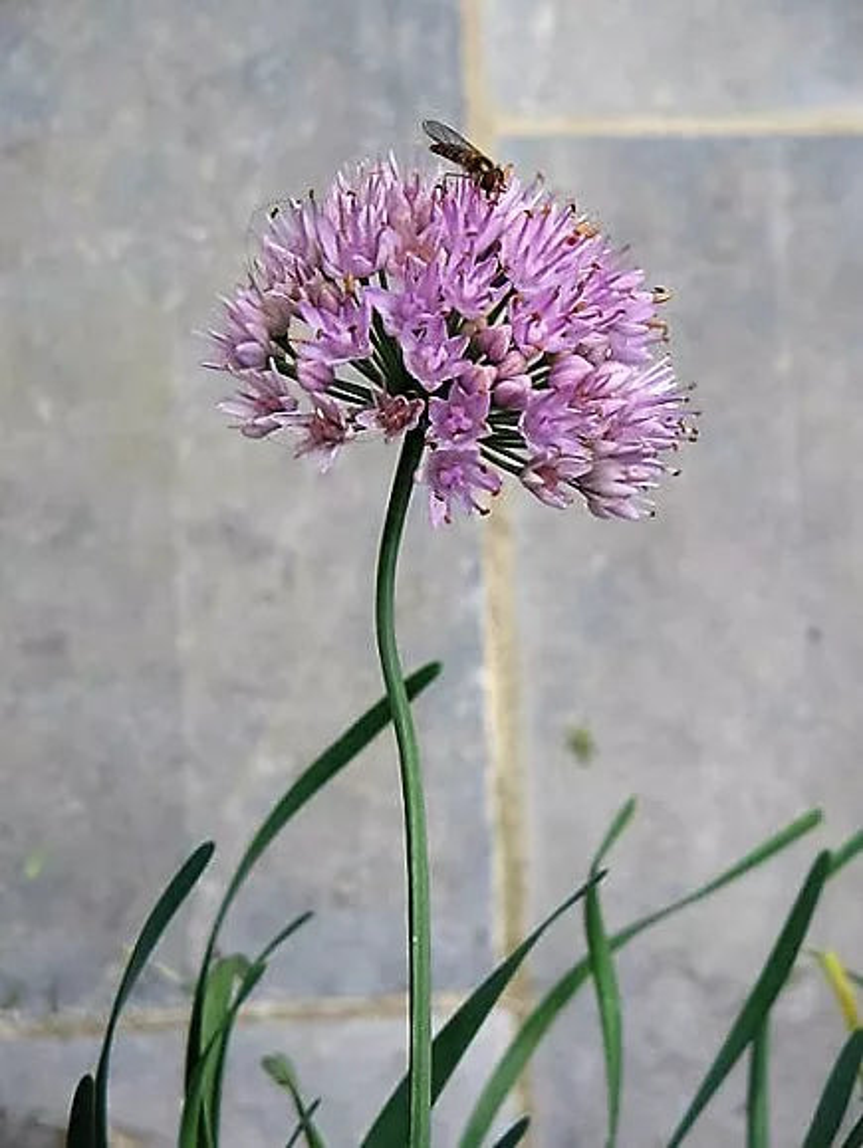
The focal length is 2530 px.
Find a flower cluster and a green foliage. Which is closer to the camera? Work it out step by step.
Flower cluster: at (455, 342), depth: about 20.6 cm
Green foliage: at (584, 972), depth: about 28.4 cm
Comparison: 20.6 < 28.4
Answer: flower cluster
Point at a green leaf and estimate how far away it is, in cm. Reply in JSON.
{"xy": [280, 821], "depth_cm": 26.2}
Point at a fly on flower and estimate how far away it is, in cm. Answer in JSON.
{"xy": [465, 157], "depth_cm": 22.6}
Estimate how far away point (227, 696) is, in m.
0.367
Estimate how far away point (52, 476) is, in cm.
36.7
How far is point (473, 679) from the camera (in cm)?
37.3
